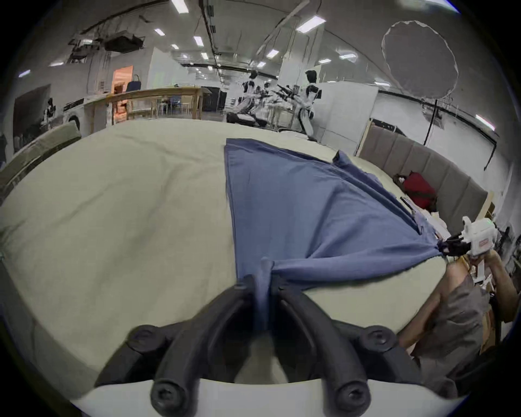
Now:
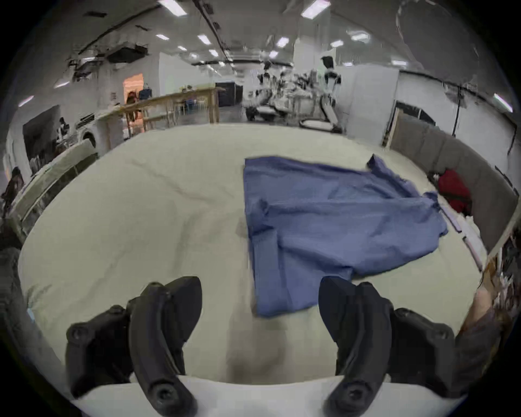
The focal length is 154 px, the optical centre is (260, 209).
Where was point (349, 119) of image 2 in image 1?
[324, 133]
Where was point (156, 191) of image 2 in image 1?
[148, 150]
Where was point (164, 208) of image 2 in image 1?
[155, 159]
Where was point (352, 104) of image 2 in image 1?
[329, 119]
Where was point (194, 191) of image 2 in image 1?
[182, 152]
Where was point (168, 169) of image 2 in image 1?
[158, 140]
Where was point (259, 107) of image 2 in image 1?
[240, 114]
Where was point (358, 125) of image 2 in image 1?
[332, 139]
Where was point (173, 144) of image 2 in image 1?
[161, 128]
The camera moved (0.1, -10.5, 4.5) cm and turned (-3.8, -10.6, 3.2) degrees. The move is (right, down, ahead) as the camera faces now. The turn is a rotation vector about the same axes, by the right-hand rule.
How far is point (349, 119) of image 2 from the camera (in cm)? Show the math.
Match in image 1: (324, 133)
Lens distortion: too large to triangulate
Depth by eye ≈ 252.5 cm
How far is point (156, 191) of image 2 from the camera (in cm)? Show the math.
Match in image 1: (148, 150)
Lens distortion: too large to triangulate
Depth by eye ≈ 27.0 cm
